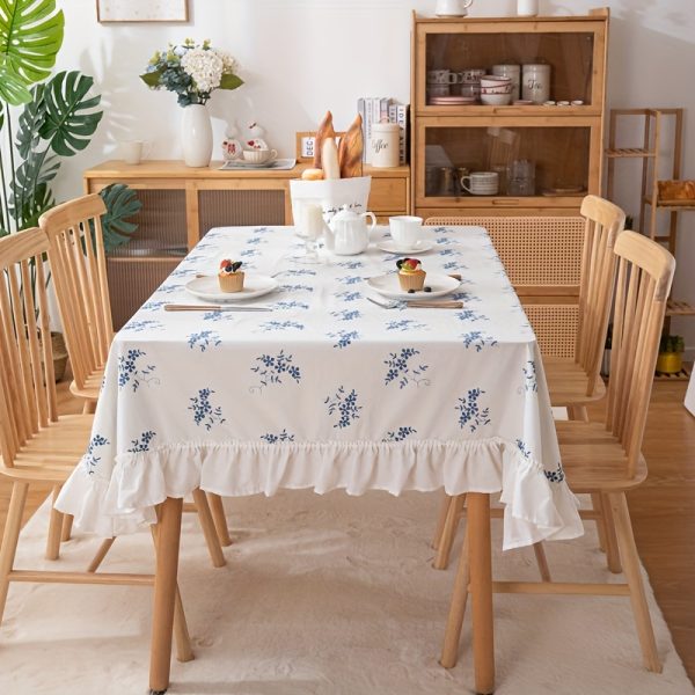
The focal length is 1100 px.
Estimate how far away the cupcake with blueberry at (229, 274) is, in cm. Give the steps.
Opposite edges: (229, 259), (229, 293)
True size ≈ 7.4 cm
Apparent size = 293 − 259 = 34 px
Distance from the camera = focal length × true size / apparent size = 1100 × 7.4 / 34 = 239.4 cm
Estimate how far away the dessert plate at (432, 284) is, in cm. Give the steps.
Opposite edges: (368, 287), (460, 286)
True size ≈ 20.7 cm
Apparent size = √((460 − 368)² + (287 − 286)²) = 92 px
Distance from the camera = focal length × true size / apparent size = 1100 × 20.7 / 92 = 247.5 cm
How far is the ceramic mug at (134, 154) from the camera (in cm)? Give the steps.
Opposite edges: (133, 141), (133, 164)
True size ≈ 9.5 cm
Apparent size = 164 − 141 = 23 px
Distance from the camera = focal length × true size / apparent size = 1100 × 9.5 / 23 = 454.3 cm
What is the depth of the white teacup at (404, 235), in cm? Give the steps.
Opposite edges: (406, 215), (406, 250)
True size ≈ 9.3 cm
Apparent size = 250 − 215 = 35 px
Distance from the camera = focal length × true size / apparent size = 1100 × 9.3 / 35 = 292.3 cm
